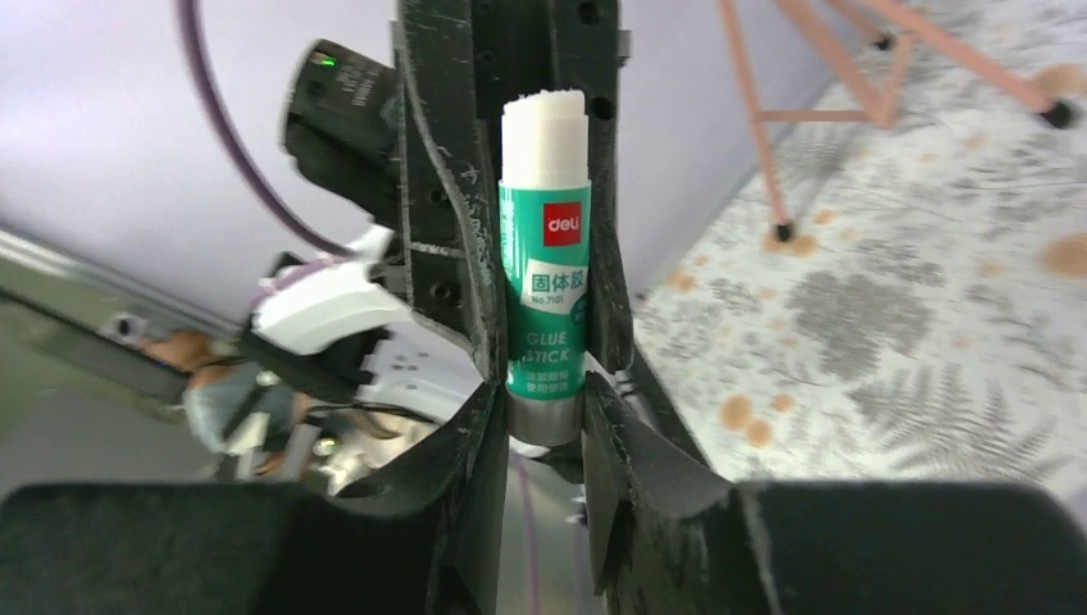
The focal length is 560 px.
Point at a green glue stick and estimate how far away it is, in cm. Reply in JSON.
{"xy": [545, 121], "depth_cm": 10.2}
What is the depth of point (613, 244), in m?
0.134
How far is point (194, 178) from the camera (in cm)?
69.4
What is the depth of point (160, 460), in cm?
211.0
